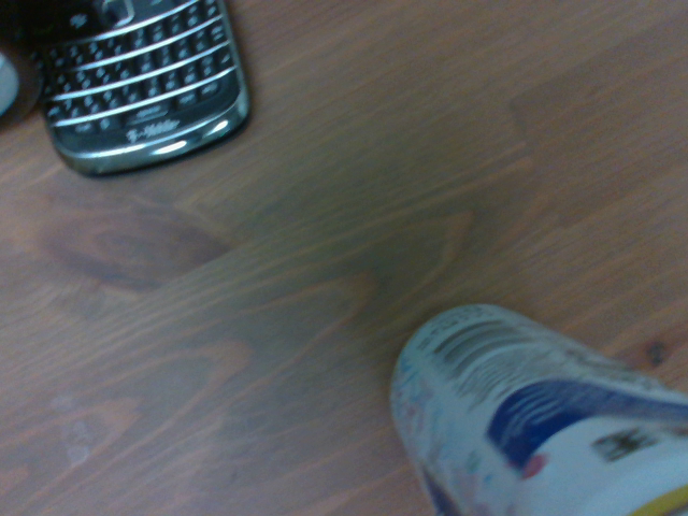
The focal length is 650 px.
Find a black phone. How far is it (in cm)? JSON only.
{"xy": [144, 81], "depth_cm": 19.4}
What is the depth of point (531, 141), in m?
0.217
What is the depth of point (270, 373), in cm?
21.4
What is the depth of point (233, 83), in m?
0.197
